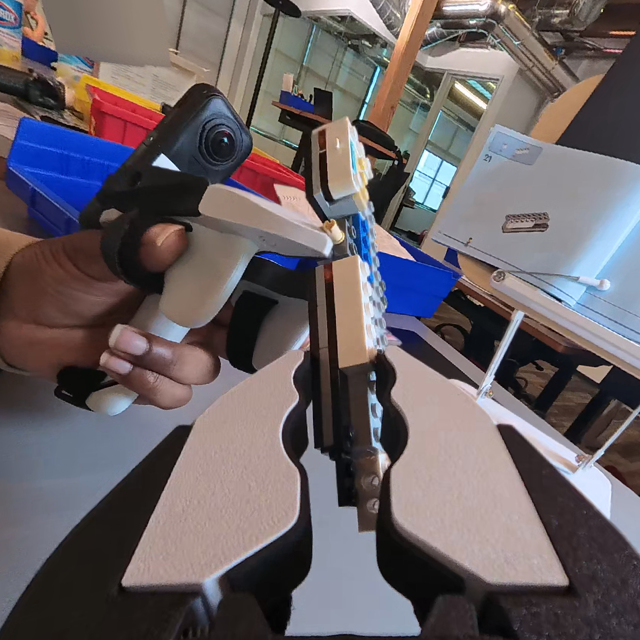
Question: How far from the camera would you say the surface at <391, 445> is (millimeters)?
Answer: I'd say 96mm.

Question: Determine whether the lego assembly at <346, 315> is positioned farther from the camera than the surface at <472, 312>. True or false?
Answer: False.

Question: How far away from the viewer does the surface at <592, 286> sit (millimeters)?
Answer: I'd say 371mm.

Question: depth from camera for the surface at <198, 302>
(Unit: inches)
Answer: 6.7in from the camera.

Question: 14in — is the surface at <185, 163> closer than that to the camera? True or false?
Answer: True.

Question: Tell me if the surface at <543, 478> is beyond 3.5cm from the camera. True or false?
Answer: True.

